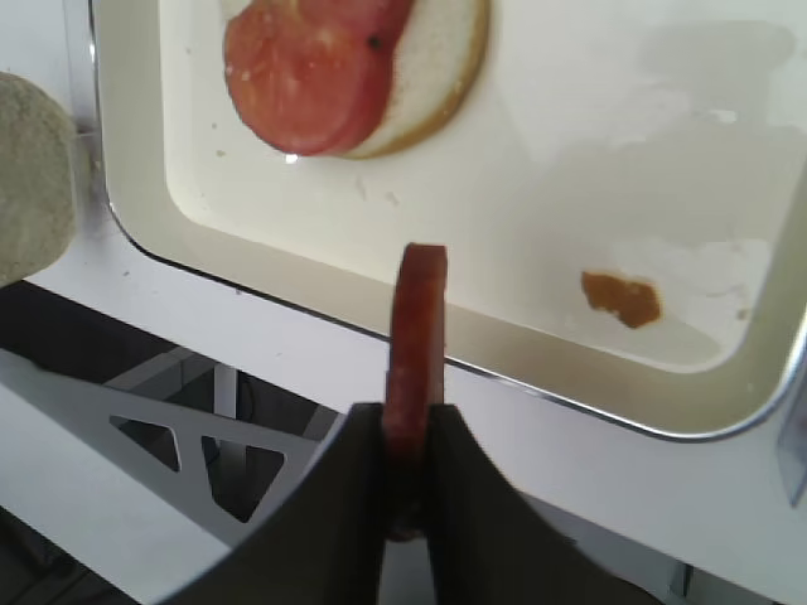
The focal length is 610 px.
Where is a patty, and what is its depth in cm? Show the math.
Pixel: (416, 342)
Edges: (400, 540), (427, 245)
Apparent size = √((427 - 400)² + (540 - 245)²) = 296 px
Real size ≈ 5.2 cm
Distance from the camera = focal length · real size / apparent size = 610 · 5.2 / 296 = 10.7 cm
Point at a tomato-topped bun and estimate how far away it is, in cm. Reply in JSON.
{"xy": [436, 64], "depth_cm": 18.9}
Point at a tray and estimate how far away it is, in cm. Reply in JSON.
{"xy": [706, 422], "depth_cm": 18.2}
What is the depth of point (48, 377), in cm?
36.5
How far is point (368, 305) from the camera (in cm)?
23.0
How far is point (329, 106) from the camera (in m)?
0.195
